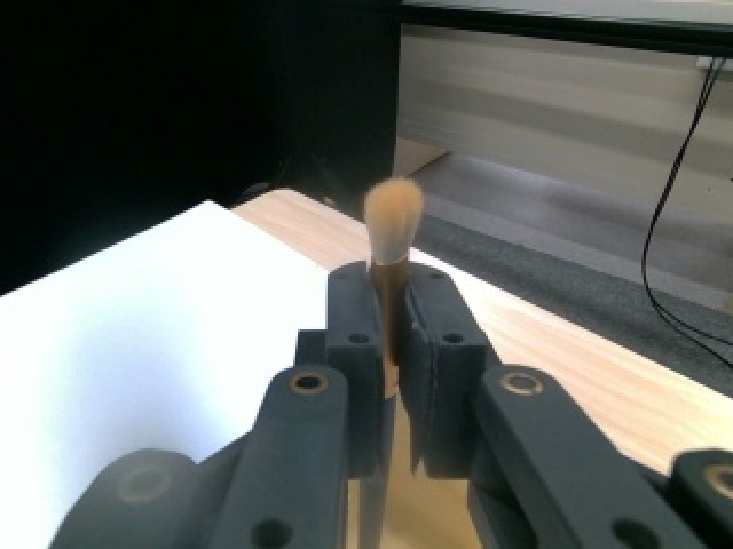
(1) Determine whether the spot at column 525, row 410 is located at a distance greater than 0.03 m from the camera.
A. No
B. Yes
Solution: B
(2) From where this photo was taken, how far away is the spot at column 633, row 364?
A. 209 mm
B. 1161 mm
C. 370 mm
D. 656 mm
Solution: C
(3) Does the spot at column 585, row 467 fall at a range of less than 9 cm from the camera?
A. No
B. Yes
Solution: B
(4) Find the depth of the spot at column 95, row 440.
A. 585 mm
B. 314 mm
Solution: B
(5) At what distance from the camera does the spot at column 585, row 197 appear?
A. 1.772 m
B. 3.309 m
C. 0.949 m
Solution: A
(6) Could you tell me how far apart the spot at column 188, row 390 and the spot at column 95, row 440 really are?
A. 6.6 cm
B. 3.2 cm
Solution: A
